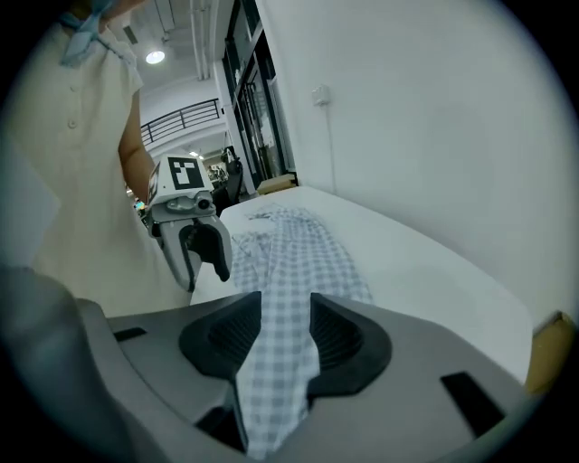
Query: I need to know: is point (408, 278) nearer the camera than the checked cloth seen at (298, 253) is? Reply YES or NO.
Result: YES.
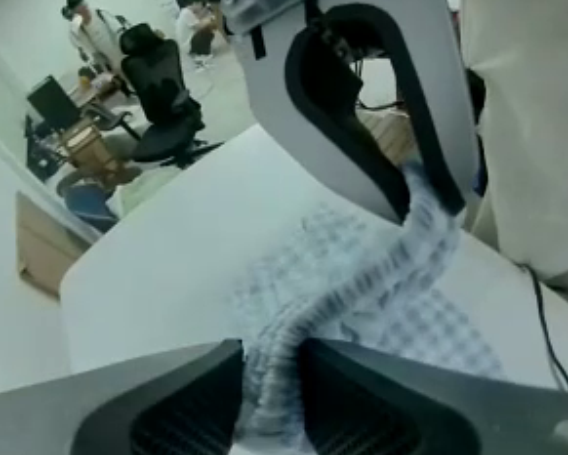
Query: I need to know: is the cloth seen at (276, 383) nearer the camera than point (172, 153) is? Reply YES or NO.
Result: YES.
